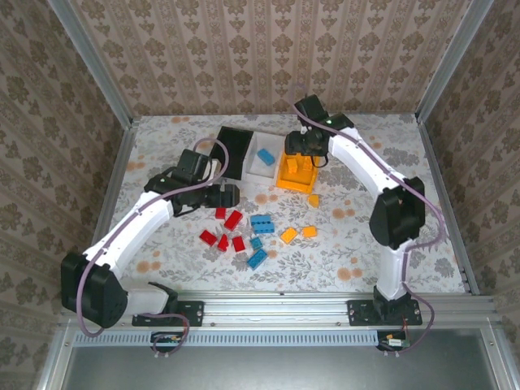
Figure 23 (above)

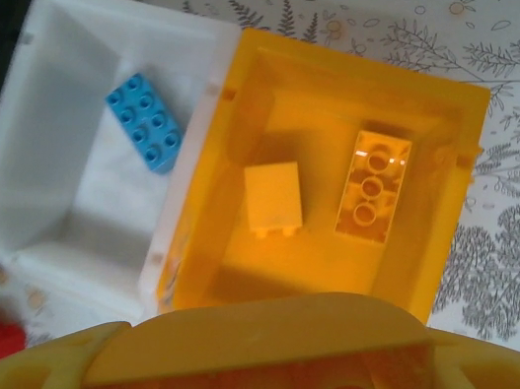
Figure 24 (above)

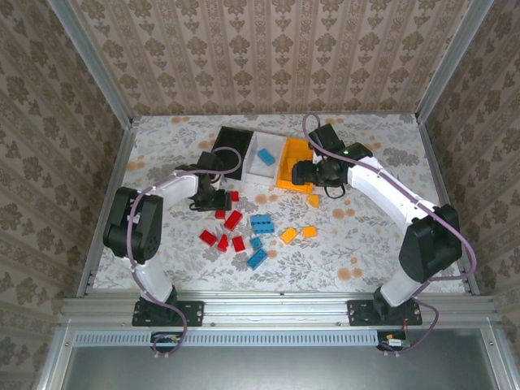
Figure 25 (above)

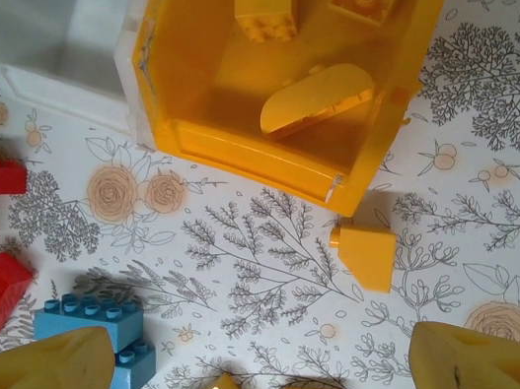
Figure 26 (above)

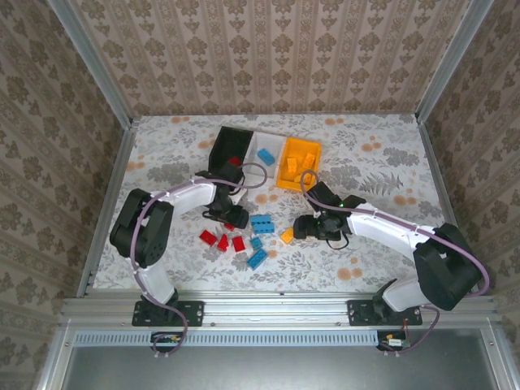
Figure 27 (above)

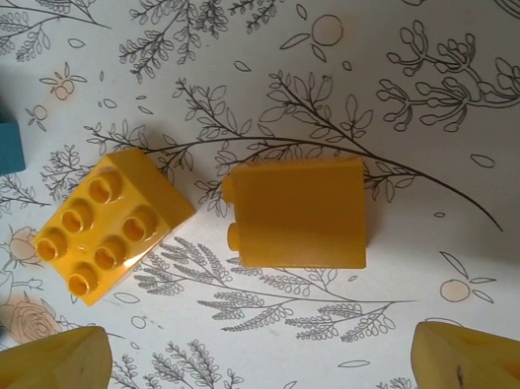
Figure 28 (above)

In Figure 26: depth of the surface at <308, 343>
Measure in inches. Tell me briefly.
9.5 in.
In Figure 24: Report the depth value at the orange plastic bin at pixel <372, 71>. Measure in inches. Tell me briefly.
Looks like 7.1 in.
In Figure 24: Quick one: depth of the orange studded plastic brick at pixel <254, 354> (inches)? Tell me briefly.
2.9 in or so.
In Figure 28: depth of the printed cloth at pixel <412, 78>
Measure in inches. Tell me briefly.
About 4.4 in from the camera.
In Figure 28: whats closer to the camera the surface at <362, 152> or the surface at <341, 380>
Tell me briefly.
the surface at <362, 152>
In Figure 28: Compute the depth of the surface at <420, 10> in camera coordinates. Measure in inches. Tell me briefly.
4.2 in.
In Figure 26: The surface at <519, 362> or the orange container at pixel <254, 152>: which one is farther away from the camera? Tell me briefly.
The orange container at pixel <254, 152> is deeper.
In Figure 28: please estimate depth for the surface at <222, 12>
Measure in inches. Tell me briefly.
Maybe 4.7 in.
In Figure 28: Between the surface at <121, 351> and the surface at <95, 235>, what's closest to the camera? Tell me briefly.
The nearer one is the surface at <95, 235>.
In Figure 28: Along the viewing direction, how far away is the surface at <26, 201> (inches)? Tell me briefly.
Estimated at 6.1 in.
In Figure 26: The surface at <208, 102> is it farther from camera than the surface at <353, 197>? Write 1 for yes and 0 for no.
1
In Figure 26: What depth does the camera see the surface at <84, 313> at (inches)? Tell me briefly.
9.8 in from the camera.
